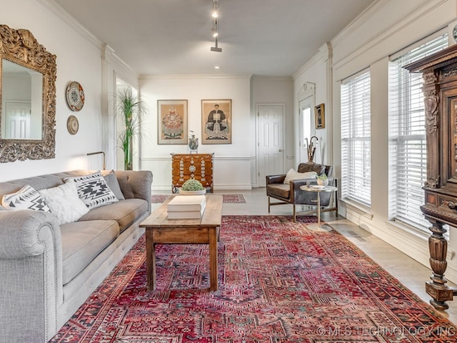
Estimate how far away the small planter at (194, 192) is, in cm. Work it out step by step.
Edges: (179, 192), (206, 192)
Actual span ~ 27.7 cm
Span in the image = 206 - 179 = 27 px
Focal length ~ 290 px
Distance from the camera = focal length * actual span / span in the image = 290 * 27.7 / 27 = 297.5 cm
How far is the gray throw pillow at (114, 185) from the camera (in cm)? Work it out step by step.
Edges: (107, 171), (119, 200)
Actual span ~ 39.3 cm
Span in the image = sqrt((119 - 107)**2 + (200 - 171)**2) = 31 px
Distance from the camera = focal length * actual span / span in the image = 290 * 39.3 / 31 = 367.6 cm
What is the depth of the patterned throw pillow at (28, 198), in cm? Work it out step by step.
Edges: (1, 204), (48, 206)
Actual span ~ 37.2 cm
Span in the image = sqrt((48 - 1)**2 + (206 - 204)**2) = 47 px
Distance from the camera = focal length * actual span / span in the image = 290 * 37.2 / 47 = 229.5 cm
